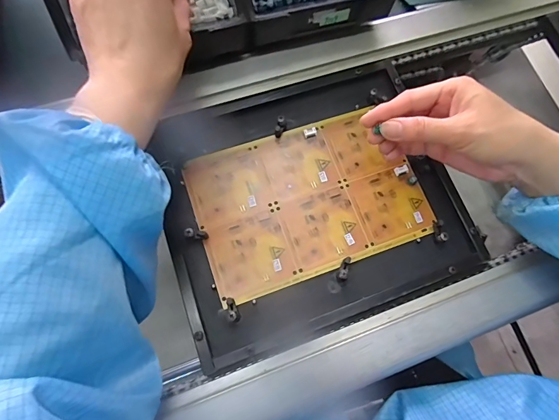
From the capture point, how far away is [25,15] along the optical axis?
16.44 inches

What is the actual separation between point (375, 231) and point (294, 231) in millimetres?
76

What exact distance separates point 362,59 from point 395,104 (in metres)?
0.113

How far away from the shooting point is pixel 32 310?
0.198m

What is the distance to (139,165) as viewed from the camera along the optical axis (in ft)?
0.749

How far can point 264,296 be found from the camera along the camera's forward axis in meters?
0.315

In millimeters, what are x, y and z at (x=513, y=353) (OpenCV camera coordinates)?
(674, 411, 998)

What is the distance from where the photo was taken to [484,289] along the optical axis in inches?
12.32

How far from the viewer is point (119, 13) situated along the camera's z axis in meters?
0.244

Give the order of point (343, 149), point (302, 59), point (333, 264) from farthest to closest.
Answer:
point (302, 59) > point (343, 149) > point (333, 264)

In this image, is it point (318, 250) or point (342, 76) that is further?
point (342, 76)

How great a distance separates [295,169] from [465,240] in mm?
174

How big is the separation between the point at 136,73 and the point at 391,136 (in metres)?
0.197

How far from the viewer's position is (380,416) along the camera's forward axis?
33.2cm

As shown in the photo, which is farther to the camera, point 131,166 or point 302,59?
point 302,59

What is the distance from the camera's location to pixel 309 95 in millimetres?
384

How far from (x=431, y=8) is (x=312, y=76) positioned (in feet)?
0.542

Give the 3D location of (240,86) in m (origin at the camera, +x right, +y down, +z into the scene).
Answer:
(-0.039, -0.128, 0.378)

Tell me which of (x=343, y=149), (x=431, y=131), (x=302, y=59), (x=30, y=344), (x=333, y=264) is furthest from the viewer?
(x=302, y=59)

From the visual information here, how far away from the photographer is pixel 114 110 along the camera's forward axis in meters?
0.240

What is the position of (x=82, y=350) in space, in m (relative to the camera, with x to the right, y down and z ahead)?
(-0.114, 0.082, 0.217)

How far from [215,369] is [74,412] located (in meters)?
0.114

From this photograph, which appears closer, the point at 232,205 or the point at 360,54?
the point at 232,205
